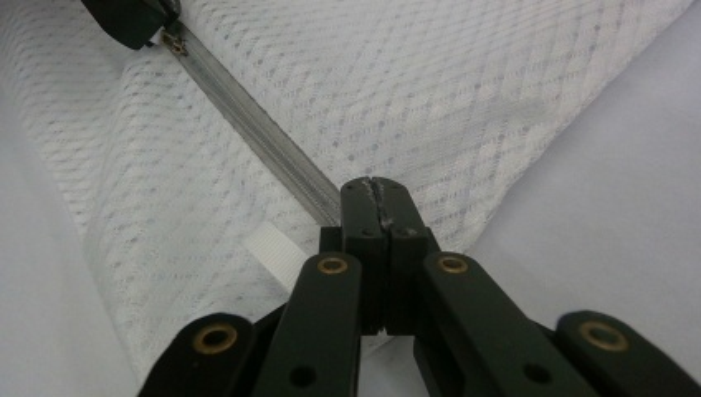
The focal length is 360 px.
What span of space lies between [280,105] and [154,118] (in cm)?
5.6

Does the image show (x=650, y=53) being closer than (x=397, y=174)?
No

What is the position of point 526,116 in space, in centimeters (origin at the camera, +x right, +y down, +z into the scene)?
(6.0, -2.8, 12.1)

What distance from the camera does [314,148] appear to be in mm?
119

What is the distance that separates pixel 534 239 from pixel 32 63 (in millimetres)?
242

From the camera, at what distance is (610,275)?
0.100 metres

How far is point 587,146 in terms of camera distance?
0.386ft

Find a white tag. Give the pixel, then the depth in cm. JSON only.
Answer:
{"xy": [273, 248], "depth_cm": 10.0}

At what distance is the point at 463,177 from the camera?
100 mm

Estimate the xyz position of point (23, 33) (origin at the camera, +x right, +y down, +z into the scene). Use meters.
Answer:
(-0.172, -0.088, 0.189)

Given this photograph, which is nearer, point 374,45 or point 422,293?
point 422,293

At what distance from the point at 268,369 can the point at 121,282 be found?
0.250 feet

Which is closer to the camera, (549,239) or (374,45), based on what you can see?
(549,239)

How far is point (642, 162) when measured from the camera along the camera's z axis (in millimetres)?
112

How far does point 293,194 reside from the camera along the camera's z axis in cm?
11.1

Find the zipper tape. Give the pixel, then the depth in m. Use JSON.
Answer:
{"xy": [248, 124], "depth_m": 0.140}

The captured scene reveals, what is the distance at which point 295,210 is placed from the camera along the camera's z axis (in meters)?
0.107

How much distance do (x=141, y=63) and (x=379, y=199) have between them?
0.144 metres

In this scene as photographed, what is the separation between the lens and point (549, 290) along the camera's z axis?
10.1cm
